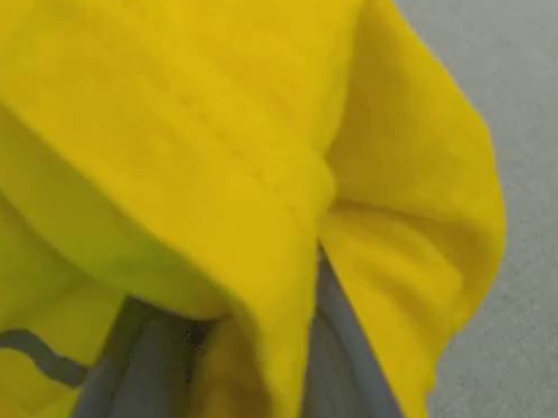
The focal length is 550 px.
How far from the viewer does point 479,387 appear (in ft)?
0.80

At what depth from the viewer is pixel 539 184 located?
0.32m

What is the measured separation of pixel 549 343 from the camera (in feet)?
0.87

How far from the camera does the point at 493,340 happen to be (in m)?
0.26

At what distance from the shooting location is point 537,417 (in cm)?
24.4

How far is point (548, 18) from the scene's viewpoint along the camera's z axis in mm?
452
